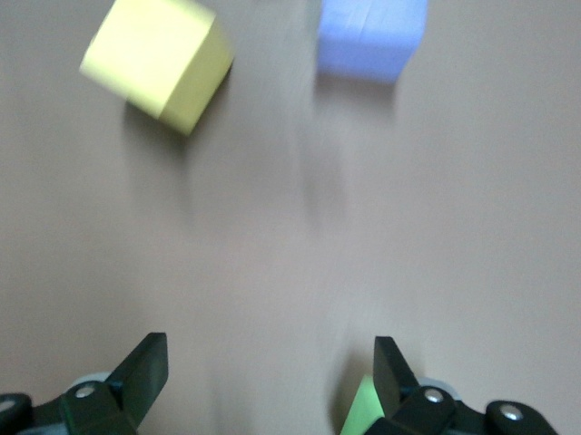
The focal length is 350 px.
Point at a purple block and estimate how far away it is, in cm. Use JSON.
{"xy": [372, 37], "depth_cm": 21.2}
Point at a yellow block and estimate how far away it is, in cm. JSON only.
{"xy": [155, 63], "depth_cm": 21.4}
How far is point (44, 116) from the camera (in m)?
0.277
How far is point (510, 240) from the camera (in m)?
0.270
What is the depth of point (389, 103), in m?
0.269
